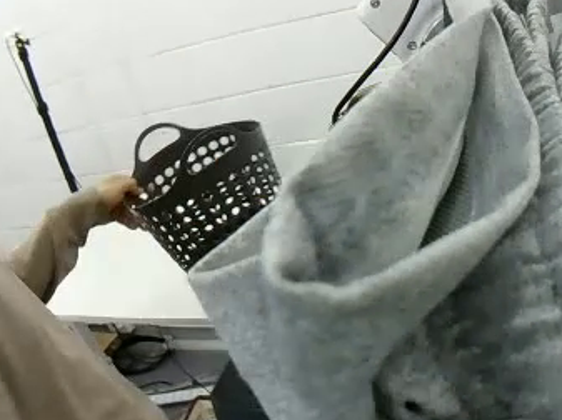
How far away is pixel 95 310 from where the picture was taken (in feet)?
3.924

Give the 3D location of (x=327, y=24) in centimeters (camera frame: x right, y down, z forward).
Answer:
(13.4, -55.5, 173.9)

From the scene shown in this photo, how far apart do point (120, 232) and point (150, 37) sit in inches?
29.42

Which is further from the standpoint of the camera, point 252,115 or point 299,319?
point 252,115

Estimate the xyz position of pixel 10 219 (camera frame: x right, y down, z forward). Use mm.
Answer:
(-1222, 43, 2541)

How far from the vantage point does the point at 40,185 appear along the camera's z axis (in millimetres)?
2382

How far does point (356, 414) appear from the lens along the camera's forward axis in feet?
0.314

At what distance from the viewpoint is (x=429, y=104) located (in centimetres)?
10.2

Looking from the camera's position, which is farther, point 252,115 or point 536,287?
point 252,115

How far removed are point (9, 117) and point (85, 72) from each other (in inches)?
18.68

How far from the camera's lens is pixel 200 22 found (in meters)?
1.853

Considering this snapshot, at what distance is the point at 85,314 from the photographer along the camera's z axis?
1201 millimetres

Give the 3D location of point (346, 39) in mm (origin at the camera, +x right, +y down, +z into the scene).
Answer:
(189, -510, 1740)

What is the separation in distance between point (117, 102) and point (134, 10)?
339 mm

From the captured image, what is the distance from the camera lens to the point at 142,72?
198.6cm

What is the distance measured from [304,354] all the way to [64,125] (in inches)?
89.73

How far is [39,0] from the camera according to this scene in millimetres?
1989

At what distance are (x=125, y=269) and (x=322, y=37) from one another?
0.913 meters

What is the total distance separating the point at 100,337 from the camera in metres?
2.435

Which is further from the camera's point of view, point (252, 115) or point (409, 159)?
point (252, 115)

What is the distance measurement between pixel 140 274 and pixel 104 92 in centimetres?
101.6
